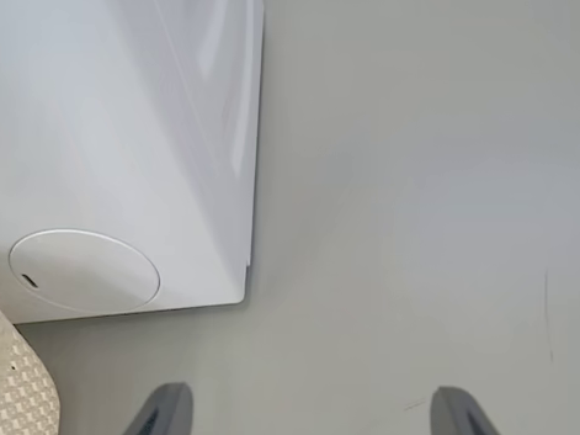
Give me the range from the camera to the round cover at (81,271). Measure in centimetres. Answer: 40.9 centimeters
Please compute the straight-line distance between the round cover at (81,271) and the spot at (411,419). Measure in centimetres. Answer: 23.9 centimeters
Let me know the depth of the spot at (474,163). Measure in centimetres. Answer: 48.4 centimeters
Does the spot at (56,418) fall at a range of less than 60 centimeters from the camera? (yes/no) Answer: yes
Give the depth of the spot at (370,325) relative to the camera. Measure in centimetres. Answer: 41.1 centimeters
